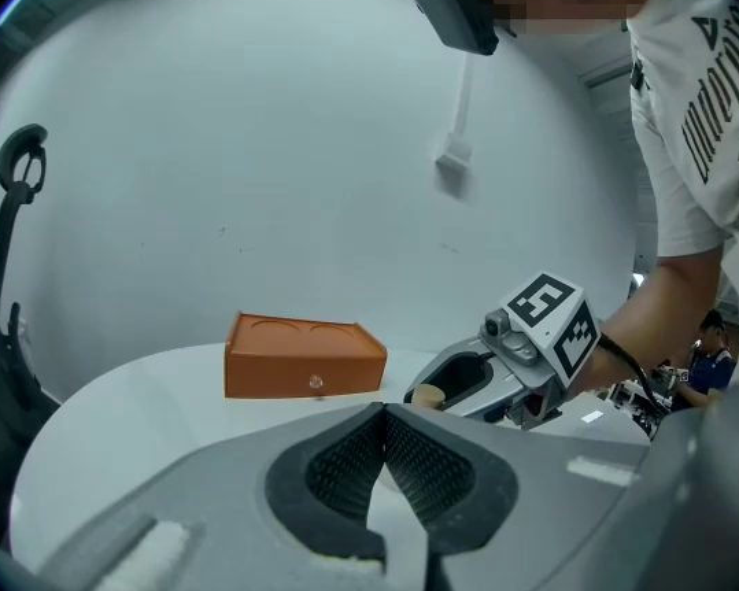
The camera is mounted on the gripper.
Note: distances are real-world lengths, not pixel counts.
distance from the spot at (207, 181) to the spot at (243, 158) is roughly 11 centimeters
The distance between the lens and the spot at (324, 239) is 49 centimeters.
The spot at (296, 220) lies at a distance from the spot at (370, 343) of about 33 centimeters.
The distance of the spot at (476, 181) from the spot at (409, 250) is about 32 centimeters.
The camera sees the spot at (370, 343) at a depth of 37 centimeters.
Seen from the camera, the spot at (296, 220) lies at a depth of 47 centimeters.
